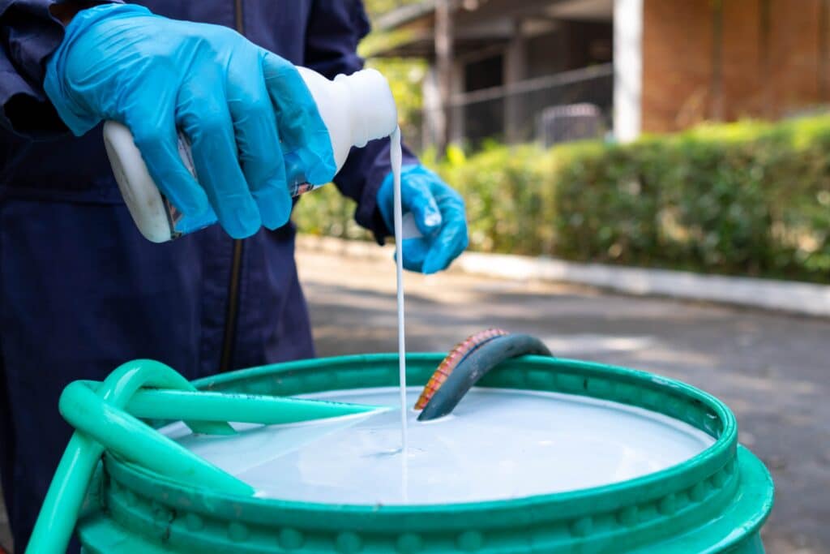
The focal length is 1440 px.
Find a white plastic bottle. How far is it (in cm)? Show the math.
Position in the image: (335, 107)
Opposite edges: (121, 192), (392, 100)
Size in pixels = √((392 - 121)² + (192 - 100)²) = 286 px
True size ≈ 22.0 cm
Distance from the camera = focal length × true size / size in pixels = 1440 × 22.0 / 286 = 110.8 cm
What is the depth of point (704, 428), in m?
1.143
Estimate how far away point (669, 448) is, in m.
1.141
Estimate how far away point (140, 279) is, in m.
1.424
